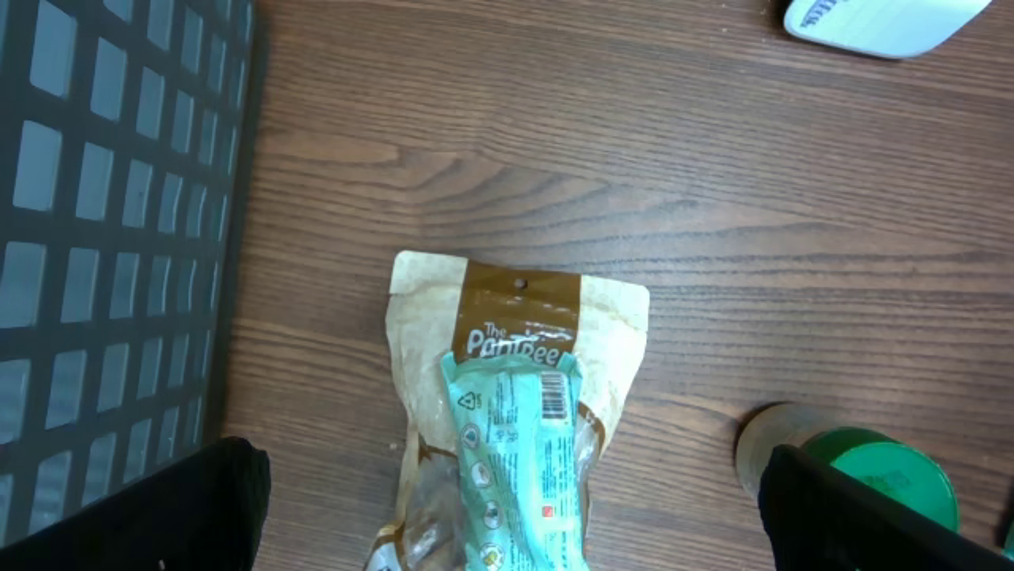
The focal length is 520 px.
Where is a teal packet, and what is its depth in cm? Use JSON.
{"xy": [512, 394], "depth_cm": 26.6}
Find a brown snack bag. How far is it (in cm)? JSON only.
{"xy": [477, 310], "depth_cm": 29.2}
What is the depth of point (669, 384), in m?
0.31
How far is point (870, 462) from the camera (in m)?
0.23
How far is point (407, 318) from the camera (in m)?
0.29
